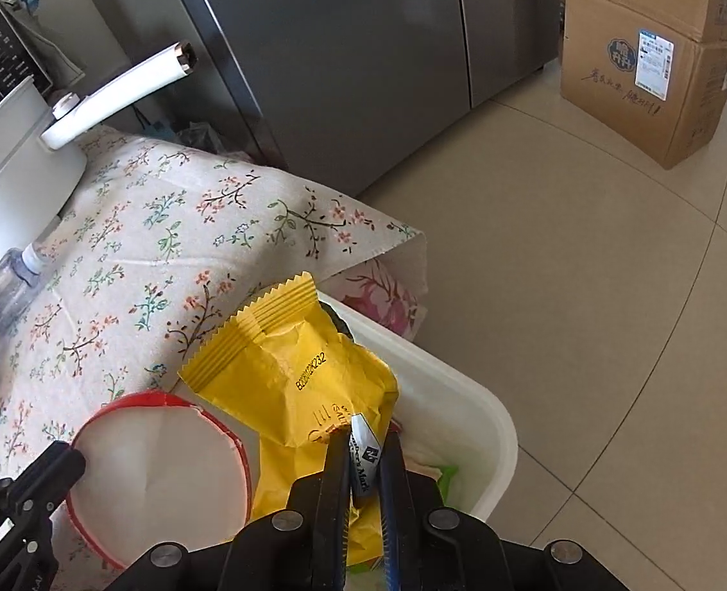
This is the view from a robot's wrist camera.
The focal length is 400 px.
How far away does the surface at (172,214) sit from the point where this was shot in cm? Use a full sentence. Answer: The picture puts the surface at (172,214) at a depth of 30.1 centimetres.
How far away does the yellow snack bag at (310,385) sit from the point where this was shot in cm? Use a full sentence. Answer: The picture puts the yellow snack bag at (310,385) at a depth of 12.0 centimetres.
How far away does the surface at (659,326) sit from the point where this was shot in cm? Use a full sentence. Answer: The picture puts the surface at (659,326) at a depth of 45.7 centimetres.
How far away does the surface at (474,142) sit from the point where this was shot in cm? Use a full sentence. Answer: The picture puts the surface at (474,142) at a depth of 72.6 centimetres.
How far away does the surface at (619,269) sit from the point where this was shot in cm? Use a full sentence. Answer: The picture puts the surface at (619,269) at a depth of 51.8 centimetres.
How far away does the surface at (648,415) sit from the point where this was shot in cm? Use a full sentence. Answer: The picture puts the surface at (648,415) at a depth of 40.0 centimetres.
